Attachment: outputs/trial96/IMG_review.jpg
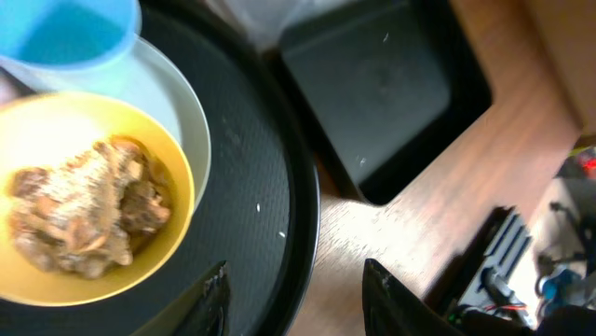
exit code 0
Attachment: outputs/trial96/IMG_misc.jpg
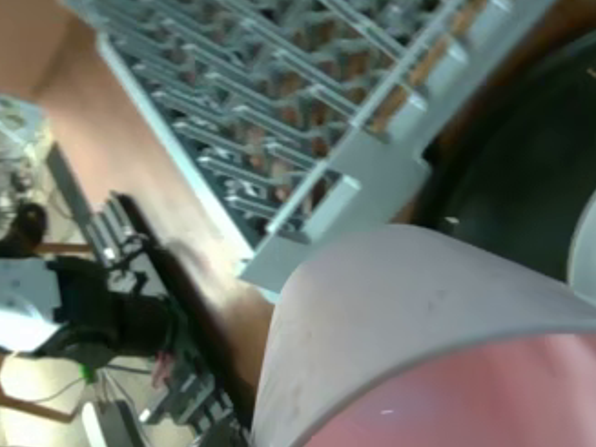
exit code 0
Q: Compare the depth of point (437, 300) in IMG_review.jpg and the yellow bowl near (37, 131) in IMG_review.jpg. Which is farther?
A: The more distant is point (437, 300) in IMG_review.jpg.
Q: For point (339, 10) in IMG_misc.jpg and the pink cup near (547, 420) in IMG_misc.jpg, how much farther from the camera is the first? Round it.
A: The gap is 41 centimetres.
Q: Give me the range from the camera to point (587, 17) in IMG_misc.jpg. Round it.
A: About 42 centimetres from the camera.
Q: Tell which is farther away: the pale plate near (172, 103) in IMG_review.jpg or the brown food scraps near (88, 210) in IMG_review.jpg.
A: The farther one is the pale plate.
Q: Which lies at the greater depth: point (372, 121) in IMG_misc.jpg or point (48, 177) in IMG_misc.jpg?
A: Point (48, 177) in IMG_misc.jpg, it's more distant.
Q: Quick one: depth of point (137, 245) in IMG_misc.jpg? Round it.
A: It's roughly 66 centimetres from the lens.
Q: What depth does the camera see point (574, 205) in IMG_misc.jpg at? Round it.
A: Somewhere near 40 centimetres.
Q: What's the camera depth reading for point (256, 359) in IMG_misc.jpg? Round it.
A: Looks like 54 centimetres.
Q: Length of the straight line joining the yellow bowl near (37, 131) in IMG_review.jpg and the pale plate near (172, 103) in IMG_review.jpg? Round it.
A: My estimate is 9 centimetres.
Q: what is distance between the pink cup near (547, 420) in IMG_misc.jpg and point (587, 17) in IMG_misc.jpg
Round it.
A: 38 centimetres
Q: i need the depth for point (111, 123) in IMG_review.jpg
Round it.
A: 20 centimetres.
